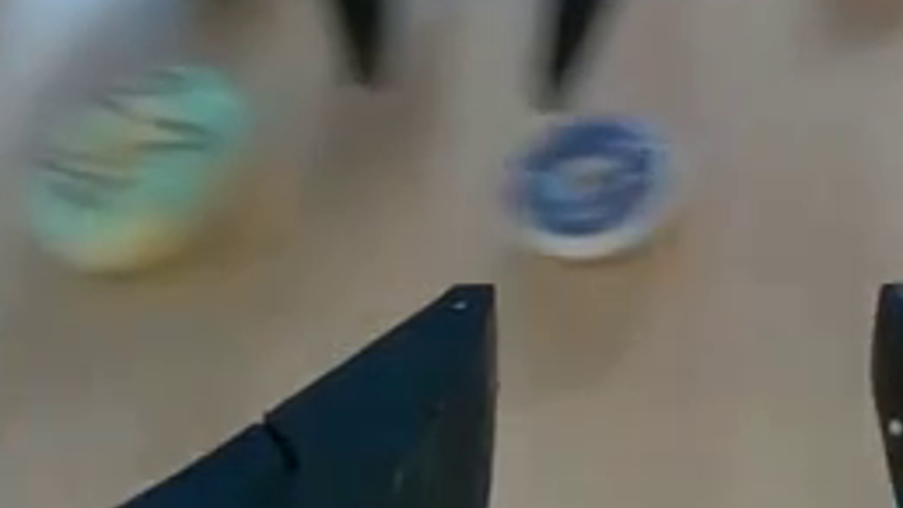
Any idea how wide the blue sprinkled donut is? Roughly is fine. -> 5 cm
